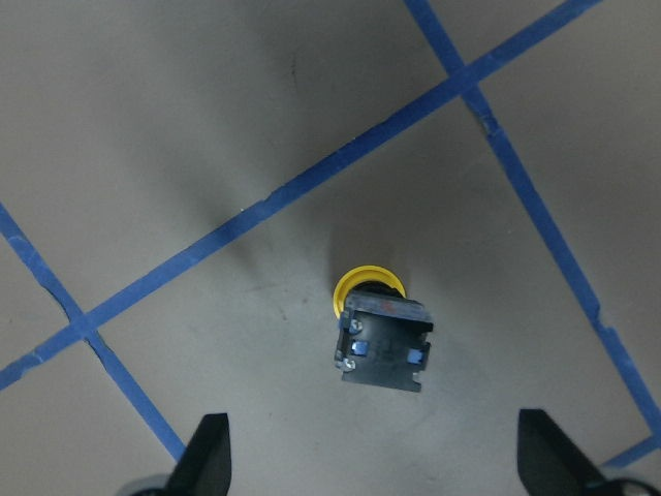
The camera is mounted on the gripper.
In this picture, how far from the camera is the spot at pixel <83, 47>? Answer in inches. Digits only.
9.4

In this picture, how far from the camera is the spot at pixel <396, 419>? Answer in inches. Digits only.
11.1

In this picture, how far from the camera is the spot at pixel <91, 257>? Answer in inches. Digits only.
10.3

In this picture, how far from the camera is the spot at pixel <385, 404>? Answer in inches. Digits only.
11.0

